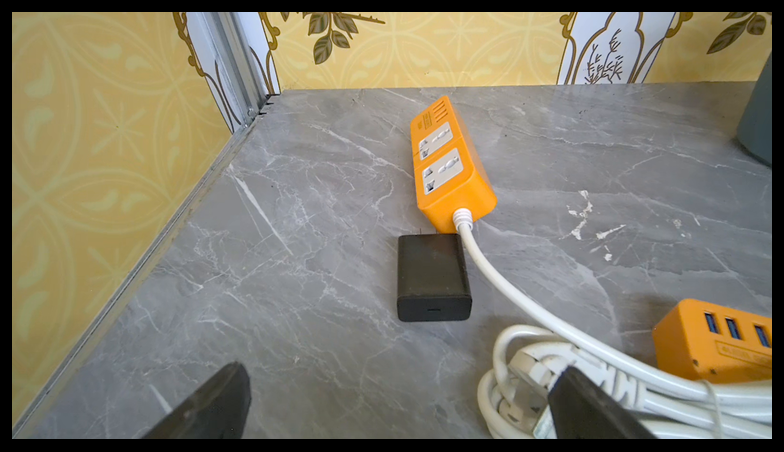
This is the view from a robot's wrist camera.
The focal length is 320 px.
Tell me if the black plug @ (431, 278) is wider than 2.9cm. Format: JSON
{"result": true}

